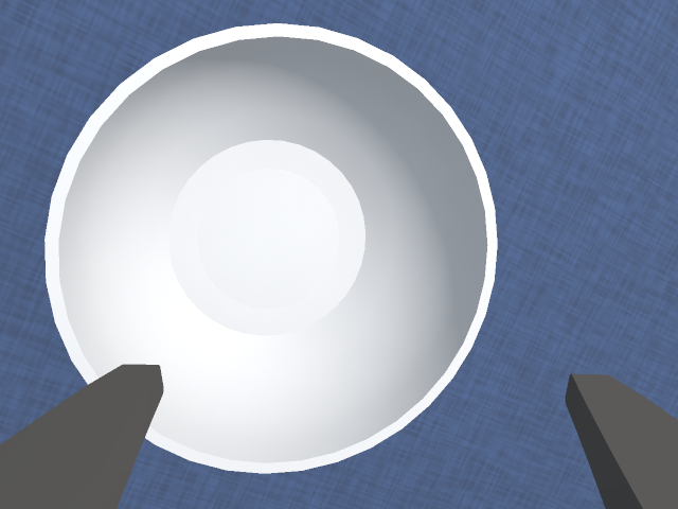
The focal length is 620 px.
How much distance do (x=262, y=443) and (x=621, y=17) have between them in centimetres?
18.5

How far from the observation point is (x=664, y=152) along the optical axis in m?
0.230

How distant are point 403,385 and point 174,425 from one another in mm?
65

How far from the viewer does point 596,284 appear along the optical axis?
0.761 feet

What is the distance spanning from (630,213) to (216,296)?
6.03 inches

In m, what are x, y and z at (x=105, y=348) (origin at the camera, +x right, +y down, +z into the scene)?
(-0.061, 0.024, 0.162)

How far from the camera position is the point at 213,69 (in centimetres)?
16.0

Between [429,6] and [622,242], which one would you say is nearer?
[429,6]

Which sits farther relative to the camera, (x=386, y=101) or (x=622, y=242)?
(x=622, y=242)

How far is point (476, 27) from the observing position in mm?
205

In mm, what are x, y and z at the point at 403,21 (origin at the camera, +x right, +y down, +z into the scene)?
(20, -74, 199)

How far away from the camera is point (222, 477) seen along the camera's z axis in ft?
0.687

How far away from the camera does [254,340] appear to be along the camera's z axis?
19.8 centimetres

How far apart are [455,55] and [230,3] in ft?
0.241

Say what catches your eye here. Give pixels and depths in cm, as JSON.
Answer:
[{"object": "bowl", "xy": [273, 245], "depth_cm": 19.6}]

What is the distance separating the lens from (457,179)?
6.93 inches

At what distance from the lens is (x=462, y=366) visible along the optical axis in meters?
0.224
